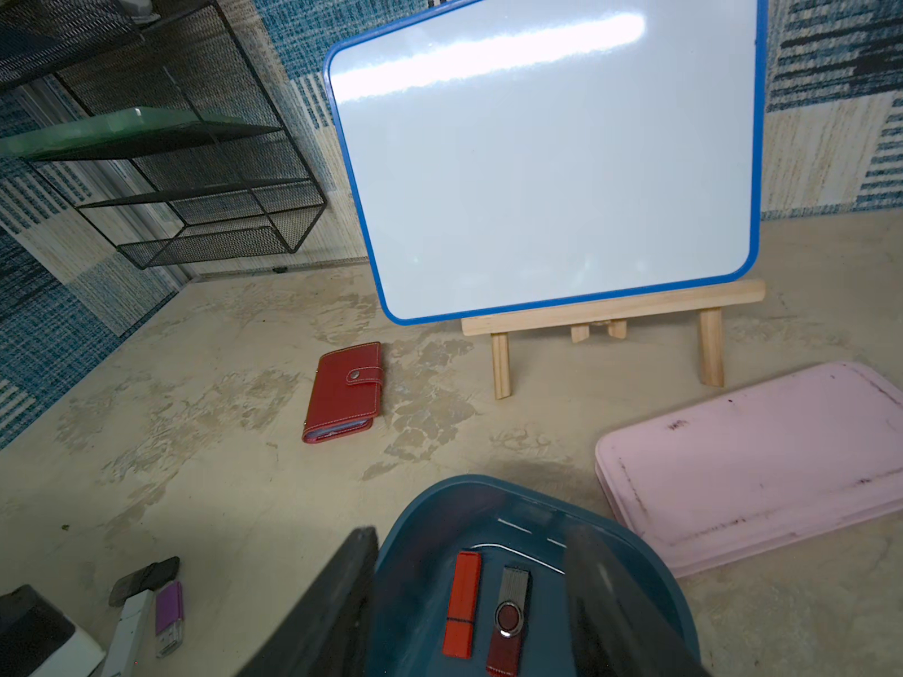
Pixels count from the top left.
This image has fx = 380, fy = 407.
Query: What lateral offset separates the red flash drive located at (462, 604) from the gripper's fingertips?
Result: left: 0.7 centimetres
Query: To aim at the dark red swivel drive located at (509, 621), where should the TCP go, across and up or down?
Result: right: 2.2 centimetres, then down: 16.2 centimetres
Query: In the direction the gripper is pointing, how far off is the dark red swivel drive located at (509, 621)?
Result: ~7.3 centimetres
